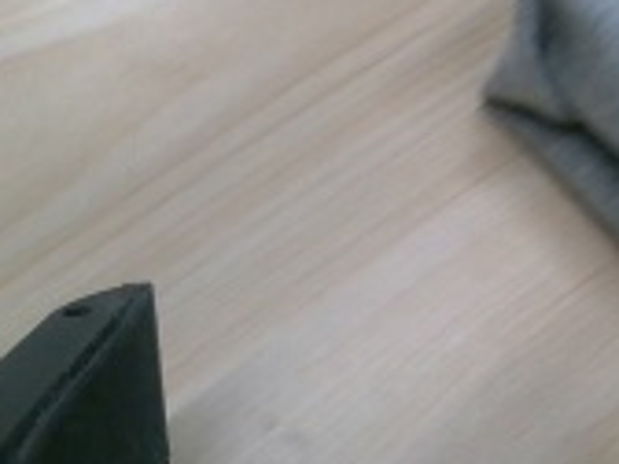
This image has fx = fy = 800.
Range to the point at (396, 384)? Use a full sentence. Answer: The picture puts the point at (396, 384) at a depth of 0.12 m.
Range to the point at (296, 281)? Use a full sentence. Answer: The picture puts the point at (296, 281) at a depth of 0.13 m.
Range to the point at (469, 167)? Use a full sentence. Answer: The picture puts the point at (469, 167) at a depth of 0.14 m.
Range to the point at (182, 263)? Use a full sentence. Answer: The picture puts the point at (182, 263) at a depth of 0.13 m.
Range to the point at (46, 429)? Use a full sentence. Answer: The picture puts the point at (46, 429) at a depth of 0.07 m.
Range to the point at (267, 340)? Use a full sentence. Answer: The picture puts the point at (267, 340) at a depth of 0.12 m.
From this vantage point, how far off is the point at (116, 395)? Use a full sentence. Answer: From the look of it, the point at (116, 395) is 0.08 m from the camera.
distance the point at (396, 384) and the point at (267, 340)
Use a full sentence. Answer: Between the point at (396, 384) and the point at (267, 340), the distance is 0.02 m.
